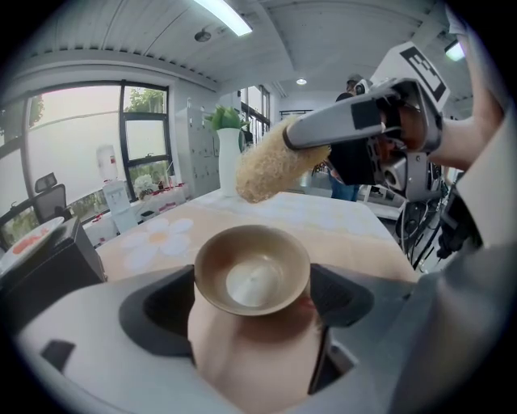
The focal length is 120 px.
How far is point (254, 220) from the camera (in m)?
0.279
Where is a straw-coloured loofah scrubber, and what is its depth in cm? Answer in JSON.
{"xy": [270, 167], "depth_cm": 9.7}
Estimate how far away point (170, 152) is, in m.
2.133
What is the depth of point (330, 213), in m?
0.296
